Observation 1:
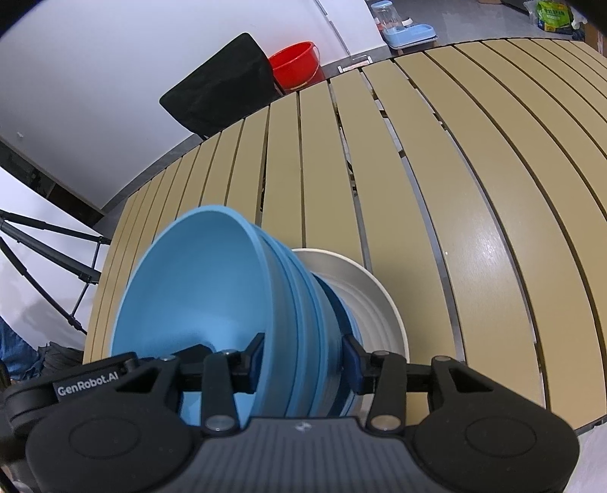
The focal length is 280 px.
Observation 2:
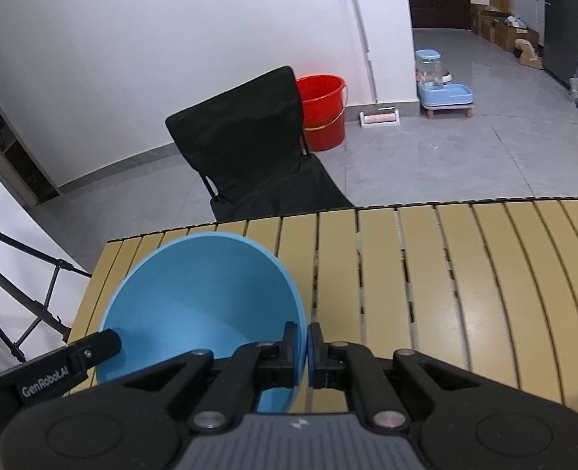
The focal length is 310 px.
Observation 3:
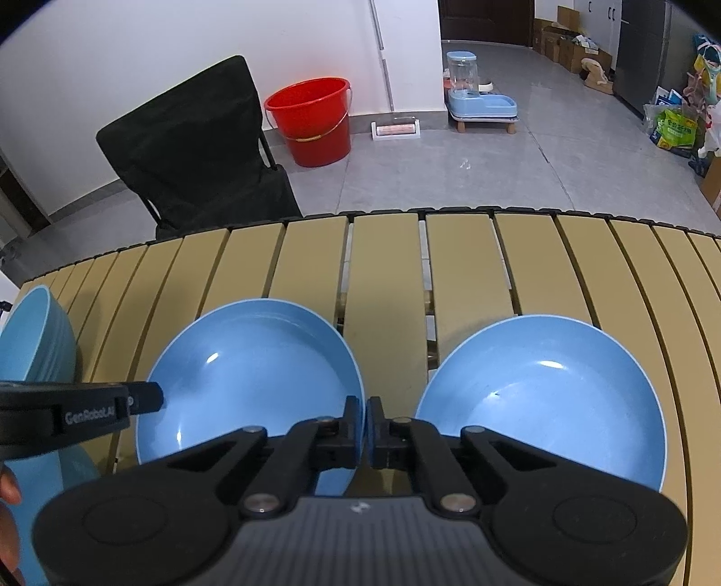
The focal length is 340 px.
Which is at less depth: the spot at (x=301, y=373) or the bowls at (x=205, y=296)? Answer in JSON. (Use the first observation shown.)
{"result": "spot at (x=301, y=373)"}

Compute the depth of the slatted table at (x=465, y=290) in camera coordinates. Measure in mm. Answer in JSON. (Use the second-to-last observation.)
{"result_mm": 322}

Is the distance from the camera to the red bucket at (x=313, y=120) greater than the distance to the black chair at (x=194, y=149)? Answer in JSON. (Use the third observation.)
{"result": true}

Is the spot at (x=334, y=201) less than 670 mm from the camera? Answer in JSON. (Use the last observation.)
{"result": false}

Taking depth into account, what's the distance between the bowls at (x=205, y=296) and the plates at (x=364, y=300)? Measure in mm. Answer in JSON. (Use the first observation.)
{"result_mm": 108}

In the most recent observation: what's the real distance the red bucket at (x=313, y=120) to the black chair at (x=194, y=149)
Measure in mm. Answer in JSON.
{"result_mm": 574}

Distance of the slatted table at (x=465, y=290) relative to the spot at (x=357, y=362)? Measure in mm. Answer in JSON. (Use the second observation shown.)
{"result_mm": 309}

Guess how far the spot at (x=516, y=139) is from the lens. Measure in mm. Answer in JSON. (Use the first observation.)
{"result_mm": 186}

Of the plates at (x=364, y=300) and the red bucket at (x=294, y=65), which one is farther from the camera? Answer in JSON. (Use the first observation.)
{"result": "red bucket"}

